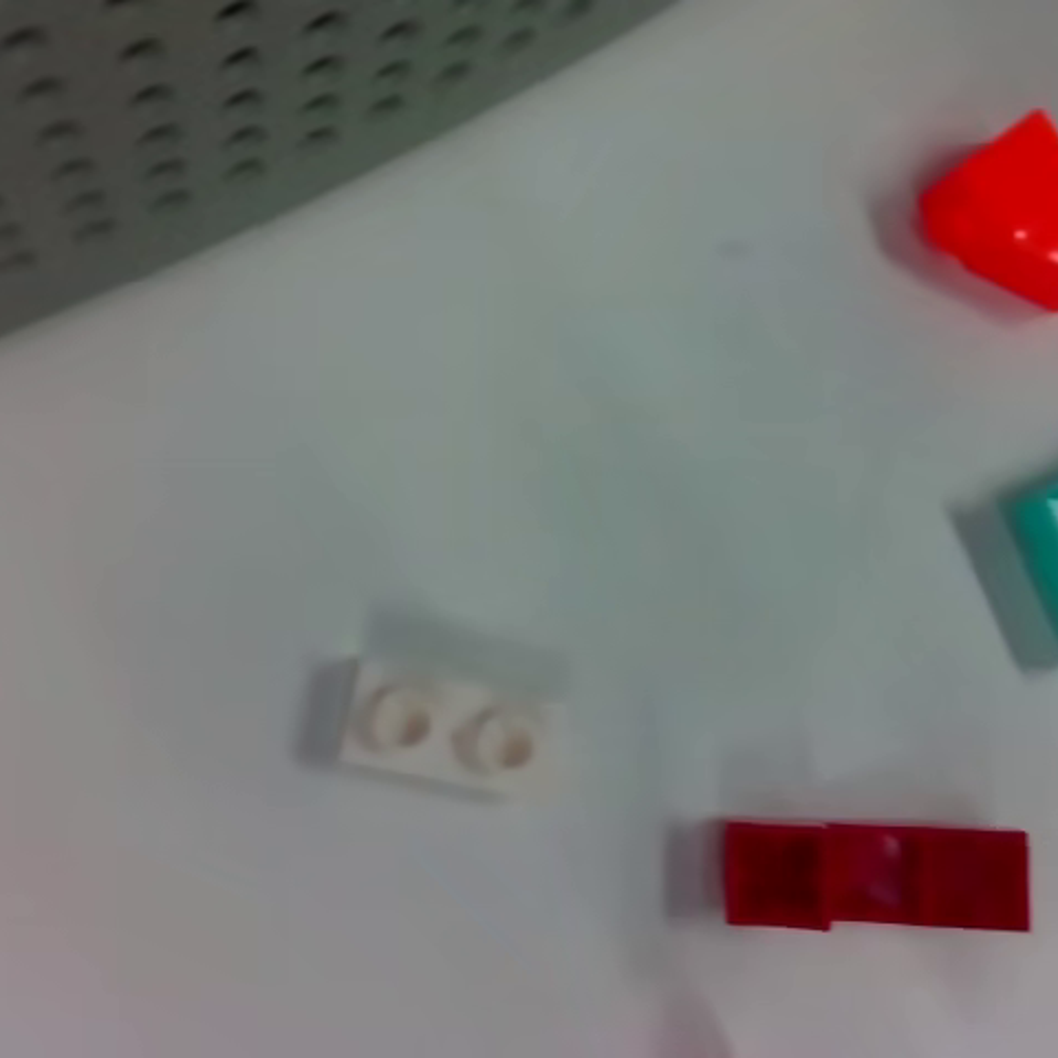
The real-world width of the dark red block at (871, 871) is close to 0.6 inches.
